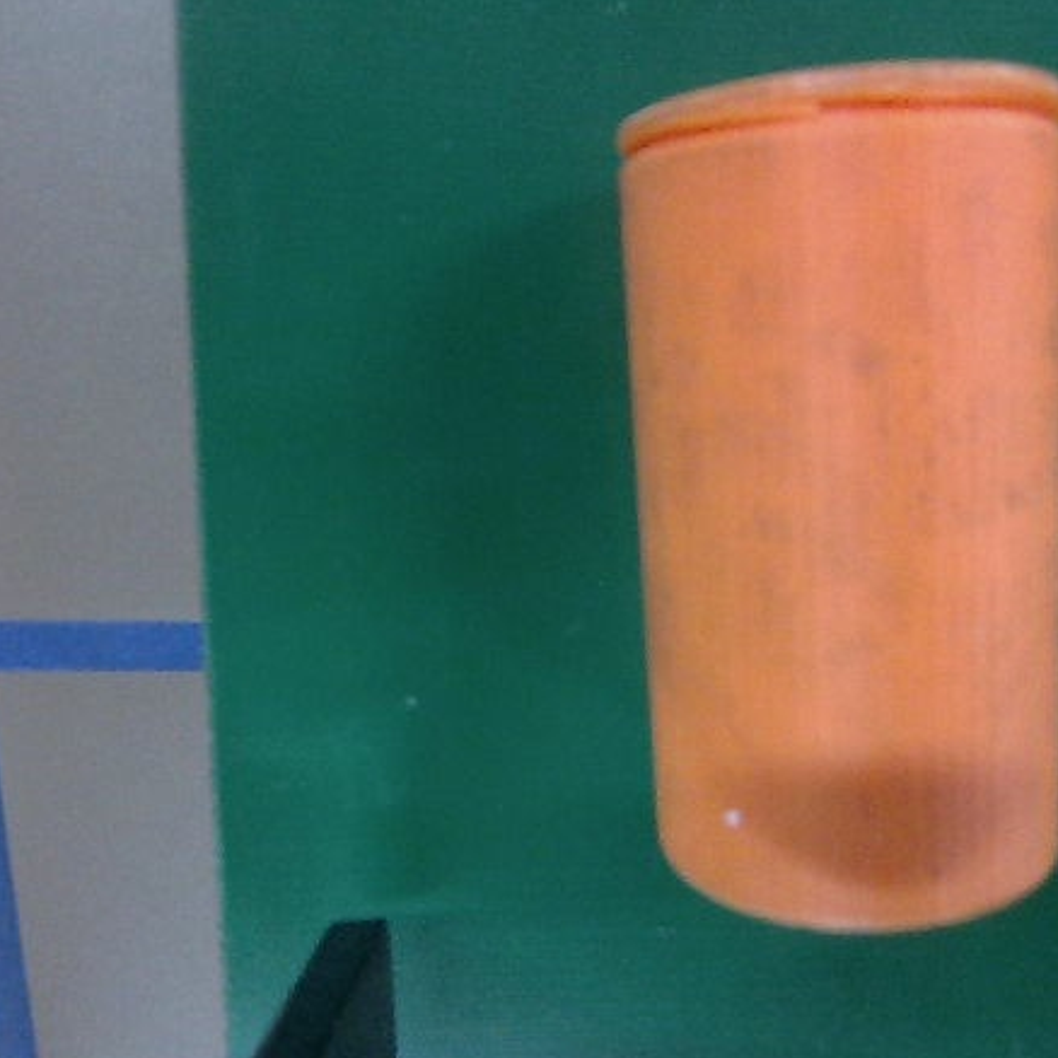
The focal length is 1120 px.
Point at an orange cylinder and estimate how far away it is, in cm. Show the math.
Location: (844, 233)
Edge pixels: (845, 68), (845, 931)
Span in the image = 931 − 68 = 863 px
Actual span ≈ 8.9 cm
Distance = focal length × actual span / span in the image = 1120 × 8.9 / 863 = 11.6 cm
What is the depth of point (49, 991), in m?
0.234
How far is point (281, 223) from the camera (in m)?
0.133
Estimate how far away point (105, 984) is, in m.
0.234
